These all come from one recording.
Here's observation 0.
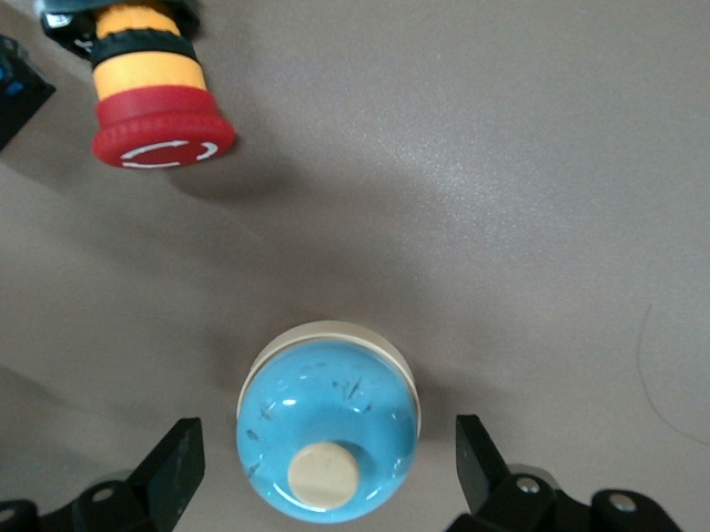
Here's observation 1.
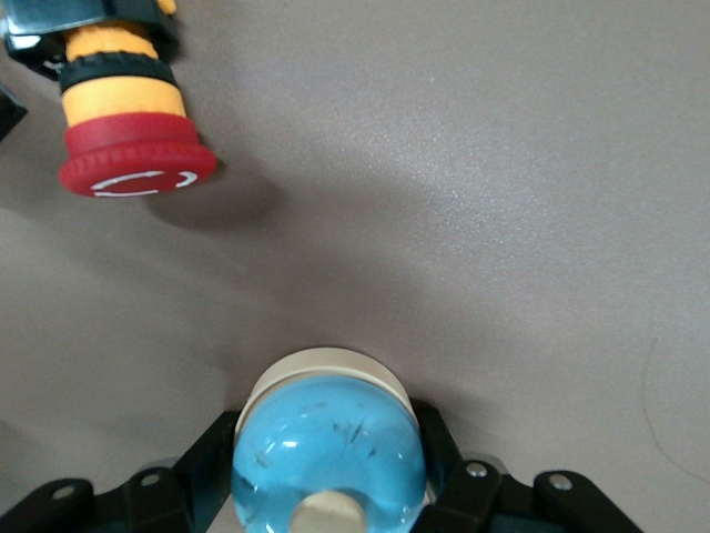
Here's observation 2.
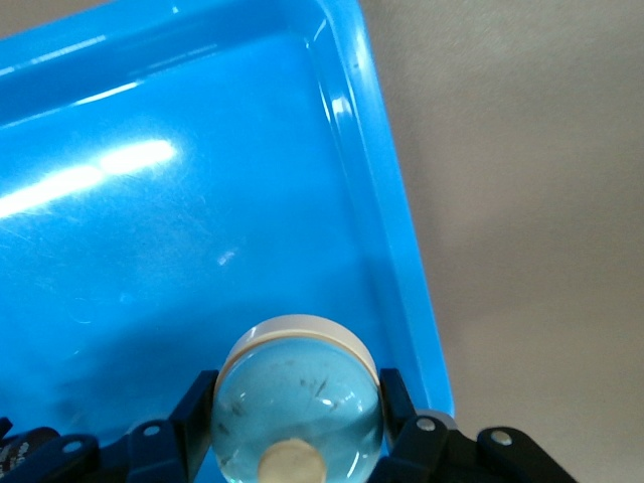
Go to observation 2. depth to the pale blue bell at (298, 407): 11.4cm
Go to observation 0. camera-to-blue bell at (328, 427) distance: 12.2cm
